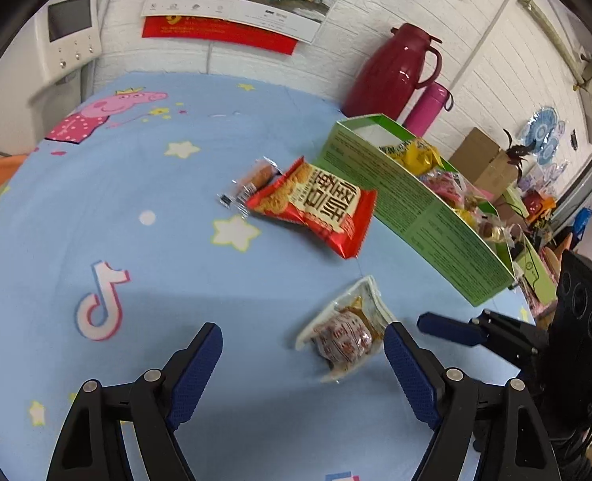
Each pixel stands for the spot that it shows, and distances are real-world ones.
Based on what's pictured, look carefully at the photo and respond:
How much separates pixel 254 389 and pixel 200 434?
1.74 inches

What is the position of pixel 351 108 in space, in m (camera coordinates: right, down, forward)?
(0.128, -0.316, 0.509)

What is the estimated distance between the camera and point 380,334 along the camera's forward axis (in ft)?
0.546

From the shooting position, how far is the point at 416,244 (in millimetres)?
259

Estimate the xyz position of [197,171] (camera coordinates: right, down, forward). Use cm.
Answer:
(-9.9, -7.0, 22.3)

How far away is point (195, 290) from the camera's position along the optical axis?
15.0 centimetres

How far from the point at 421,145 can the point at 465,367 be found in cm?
26.7

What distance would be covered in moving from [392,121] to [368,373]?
405mm

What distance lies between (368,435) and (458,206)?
0.812ft

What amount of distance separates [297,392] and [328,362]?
0.031m

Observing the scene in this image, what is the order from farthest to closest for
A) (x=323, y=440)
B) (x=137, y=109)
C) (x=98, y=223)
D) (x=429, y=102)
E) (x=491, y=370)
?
(x=429, y=102) → (x=137, y=109) → (x=491, y=370) → (x=98, y=223) → (x=323, y=440)

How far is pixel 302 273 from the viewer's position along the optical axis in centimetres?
18.9

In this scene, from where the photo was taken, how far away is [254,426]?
10.8cm

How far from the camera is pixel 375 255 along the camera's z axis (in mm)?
232

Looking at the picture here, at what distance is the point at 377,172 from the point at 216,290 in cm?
19.8

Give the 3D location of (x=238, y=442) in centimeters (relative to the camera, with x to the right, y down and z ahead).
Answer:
(-3.3, 11.1, 9.9)

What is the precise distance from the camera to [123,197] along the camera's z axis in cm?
17.3

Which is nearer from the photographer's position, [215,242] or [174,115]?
[215,242]

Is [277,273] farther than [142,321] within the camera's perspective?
Yes

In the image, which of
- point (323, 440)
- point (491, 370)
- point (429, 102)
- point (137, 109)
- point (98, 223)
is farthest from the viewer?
point (429, 102)

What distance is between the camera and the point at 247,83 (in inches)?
18.48

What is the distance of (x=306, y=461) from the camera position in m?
0.100
